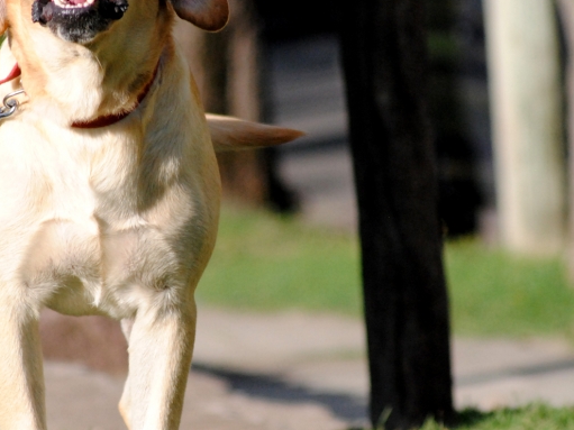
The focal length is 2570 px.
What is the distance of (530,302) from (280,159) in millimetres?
9870

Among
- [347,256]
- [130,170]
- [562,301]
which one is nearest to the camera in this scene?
[130,170]

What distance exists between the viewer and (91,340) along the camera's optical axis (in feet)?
40.5

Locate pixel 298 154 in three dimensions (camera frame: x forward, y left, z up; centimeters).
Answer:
(2464, -11, 58)

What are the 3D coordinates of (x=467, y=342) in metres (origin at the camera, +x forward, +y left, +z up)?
(13.91, -0.98, -0.69)

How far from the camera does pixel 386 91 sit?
8.92 m

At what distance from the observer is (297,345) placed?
14.3 m

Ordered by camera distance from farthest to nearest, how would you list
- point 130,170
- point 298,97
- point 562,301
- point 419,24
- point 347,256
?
point 298,97
point 347,256
point 562,301
point 419,24
point 130,170

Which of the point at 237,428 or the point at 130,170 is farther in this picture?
the point at 237,428

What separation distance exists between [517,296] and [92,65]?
8629 millimetres

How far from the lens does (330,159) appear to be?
79.1 feet

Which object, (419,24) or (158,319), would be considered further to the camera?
(419,24)

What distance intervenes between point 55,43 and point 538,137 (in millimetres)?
10395

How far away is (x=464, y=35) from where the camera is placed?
60.9 feet

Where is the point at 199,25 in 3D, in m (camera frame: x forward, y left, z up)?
(6.53, 0.22, 0.48)

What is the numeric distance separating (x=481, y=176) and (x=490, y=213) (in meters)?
0.32

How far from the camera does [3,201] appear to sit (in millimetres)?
6221

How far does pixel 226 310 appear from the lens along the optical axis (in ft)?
52.4

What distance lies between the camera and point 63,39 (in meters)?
6.18

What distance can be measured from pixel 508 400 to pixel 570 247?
12.6 feet

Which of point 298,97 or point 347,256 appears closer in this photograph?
point 347,256

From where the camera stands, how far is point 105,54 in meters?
6.28

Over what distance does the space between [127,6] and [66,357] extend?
6474mm
